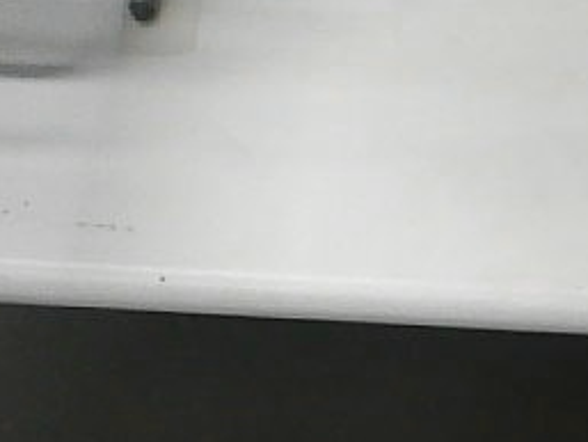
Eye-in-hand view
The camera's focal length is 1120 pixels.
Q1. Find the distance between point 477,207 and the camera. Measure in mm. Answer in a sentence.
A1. From the look of it, point 477,207 is 407 millimetres from the camera.

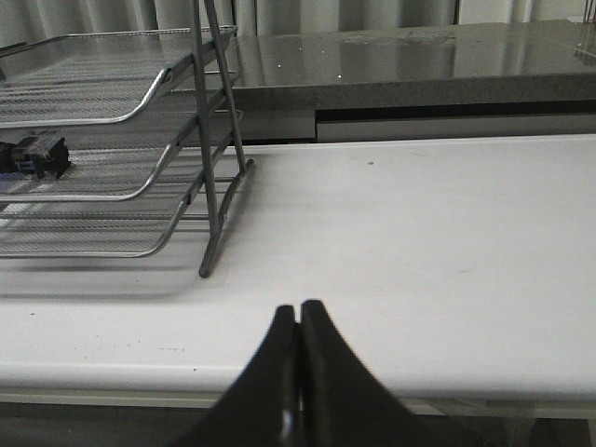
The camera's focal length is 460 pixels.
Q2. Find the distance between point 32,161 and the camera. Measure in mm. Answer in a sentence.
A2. From the look of it, point 32,161 is 414 millimetres from the camera.

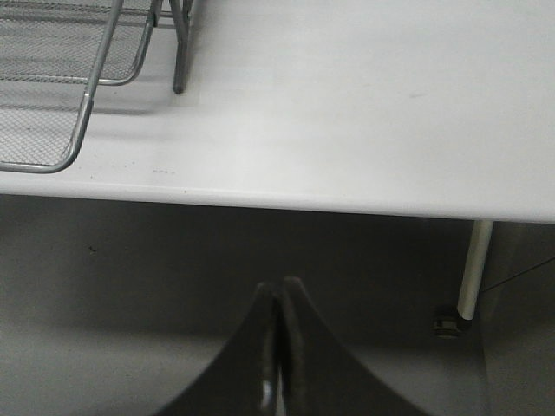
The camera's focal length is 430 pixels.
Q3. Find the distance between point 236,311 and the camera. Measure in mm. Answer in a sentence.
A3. From the look of it, point 236,311 is 1068 millimetres from the camera.

